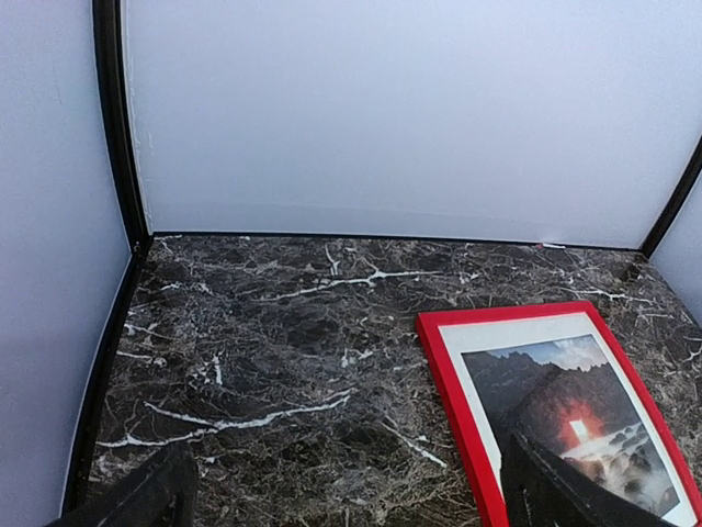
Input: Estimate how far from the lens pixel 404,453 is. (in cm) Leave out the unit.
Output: 35.4
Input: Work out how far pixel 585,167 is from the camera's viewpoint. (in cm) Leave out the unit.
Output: 62.0
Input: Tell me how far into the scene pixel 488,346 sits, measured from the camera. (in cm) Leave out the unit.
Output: 46.3
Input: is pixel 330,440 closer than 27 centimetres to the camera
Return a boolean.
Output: False
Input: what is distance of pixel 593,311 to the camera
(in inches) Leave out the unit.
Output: 20.9
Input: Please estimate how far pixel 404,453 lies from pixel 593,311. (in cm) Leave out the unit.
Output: 41.8
